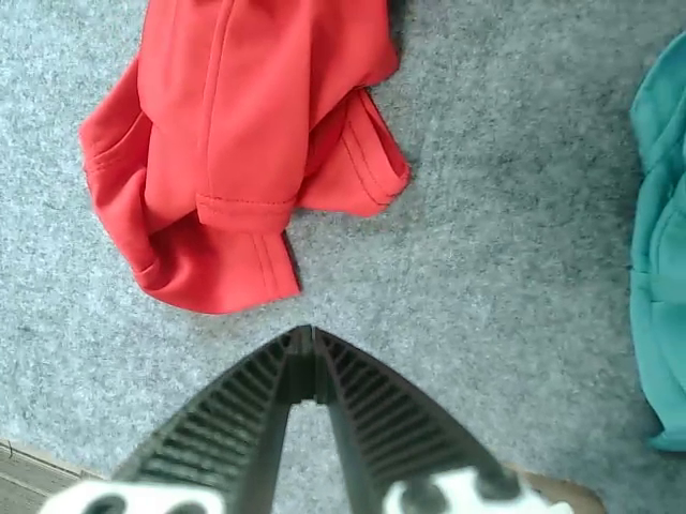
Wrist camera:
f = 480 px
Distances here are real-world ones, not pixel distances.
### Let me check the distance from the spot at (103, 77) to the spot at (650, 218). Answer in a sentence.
The straight-line distance between the spot at (103, 77) and the spot at (650, 218) is 29.9 centimeters.

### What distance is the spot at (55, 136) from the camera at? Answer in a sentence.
Seen from the camera, the spot at (55, 136) lies at a depth of 29.5 centimeters.

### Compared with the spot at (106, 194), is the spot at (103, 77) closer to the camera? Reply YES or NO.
NO.

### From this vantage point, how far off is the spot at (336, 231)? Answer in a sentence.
Looking through the camera, the spot at (336, 231) is about 26.4 centimeters away.

